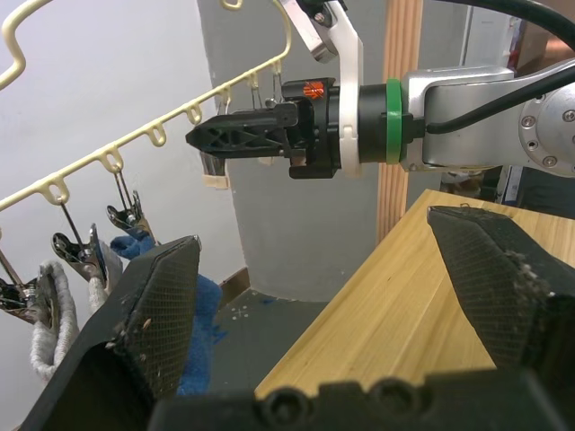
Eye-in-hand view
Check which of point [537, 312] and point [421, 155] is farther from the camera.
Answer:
Point [421, 155].
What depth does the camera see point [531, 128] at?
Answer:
6.8 inches.
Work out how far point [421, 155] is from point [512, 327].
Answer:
5.8 inches.
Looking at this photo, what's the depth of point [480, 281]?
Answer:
3.1 inches.
